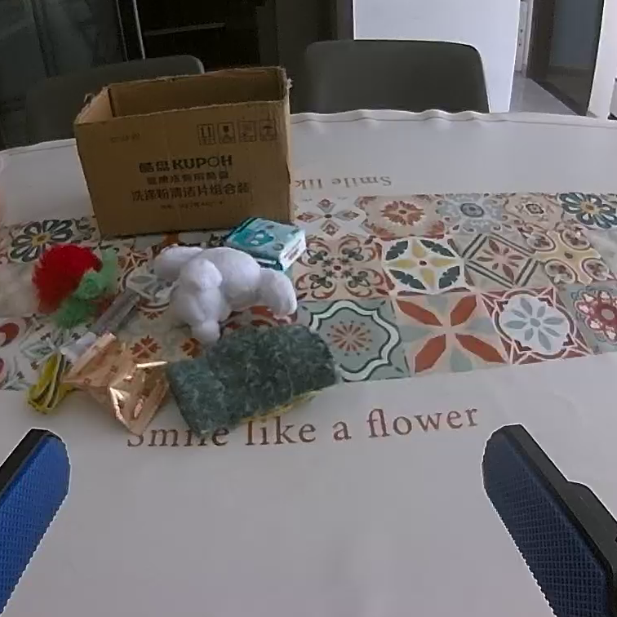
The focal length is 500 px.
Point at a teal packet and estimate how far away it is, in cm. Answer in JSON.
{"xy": [267, 241], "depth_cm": 51.7}
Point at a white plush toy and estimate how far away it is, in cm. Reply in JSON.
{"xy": [221, 286], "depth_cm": 43.8}
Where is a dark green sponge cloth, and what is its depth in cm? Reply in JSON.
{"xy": [251, 372], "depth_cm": 39.0}
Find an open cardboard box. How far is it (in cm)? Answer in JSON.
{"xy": [190, 164], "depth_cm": 52.7}
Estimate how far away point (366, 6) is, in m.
1.44
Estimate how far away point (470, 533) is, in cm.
29.6
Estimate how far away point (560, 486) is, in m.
0.08
